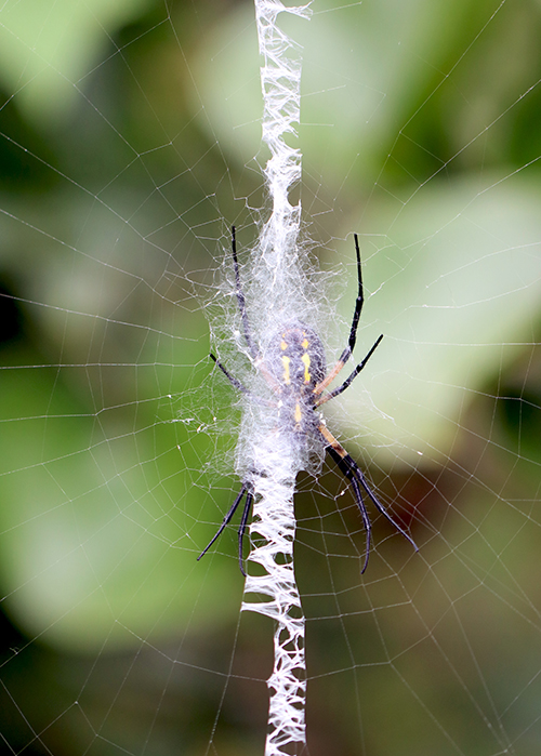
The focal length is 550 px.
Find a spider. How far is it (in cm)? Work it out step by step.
Pixel: (304, 401)
Edges: (233, 226), (363, 570)
Size in the image = √((363 − 233)² + (570 − 226)²) = 368 px
Real size ≈ 5.0 cm
Distance = focal length × real size ÷ size in the image = 550 × 5.0 ÷ 368 = 7.5 cm
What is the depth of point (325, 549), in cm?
5.9
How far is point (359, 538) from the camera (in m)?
0.060
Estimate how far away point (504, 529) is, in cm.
5.7
